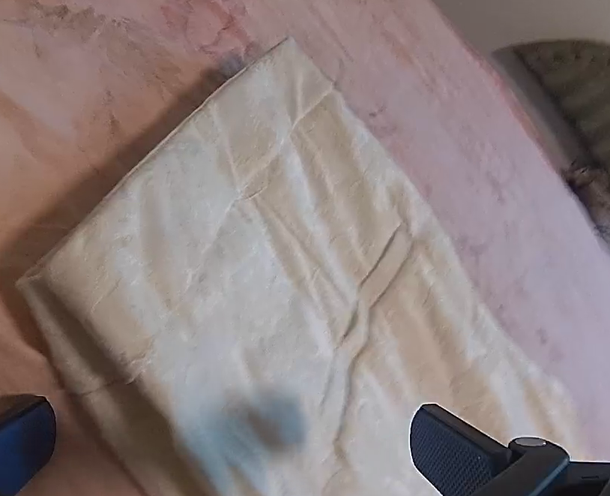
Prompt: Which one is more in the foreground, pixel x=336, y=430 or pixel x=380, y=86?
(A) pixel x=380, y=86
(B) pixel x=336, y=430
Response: B

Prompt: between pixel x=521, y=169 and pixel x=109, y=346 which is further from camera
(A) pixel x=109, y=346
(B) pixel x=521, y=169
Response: B

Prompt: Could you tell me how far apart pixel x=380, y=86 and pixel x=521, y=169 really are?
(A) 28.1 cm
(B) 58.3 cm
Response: A

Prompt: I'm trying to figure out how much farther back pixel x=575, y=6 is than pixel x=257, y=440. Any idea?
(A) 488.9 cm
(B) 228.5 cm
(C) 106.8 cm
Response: C

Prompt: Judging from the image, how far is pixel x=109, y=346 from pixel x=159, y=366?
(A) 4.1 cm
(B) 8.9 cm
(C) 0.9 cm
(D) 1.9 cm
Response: D

